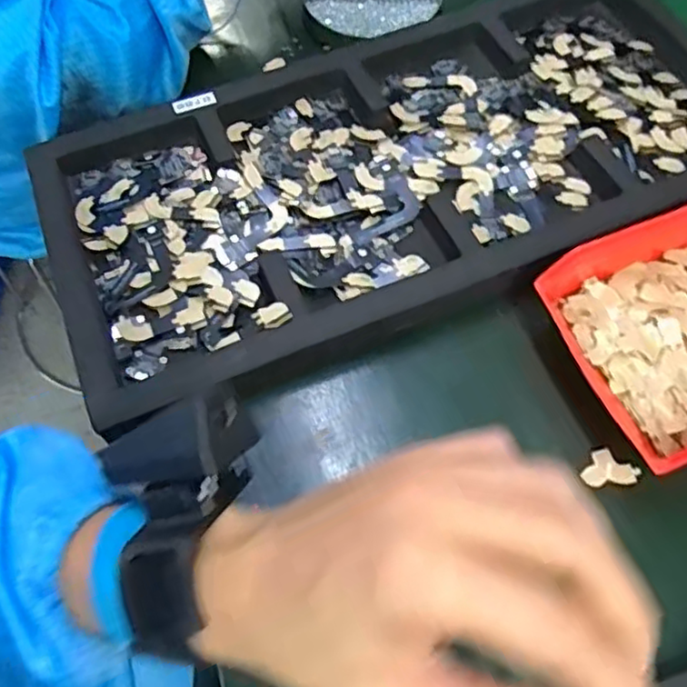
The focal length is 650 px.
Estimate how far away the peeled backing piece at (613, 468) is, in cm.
36.1
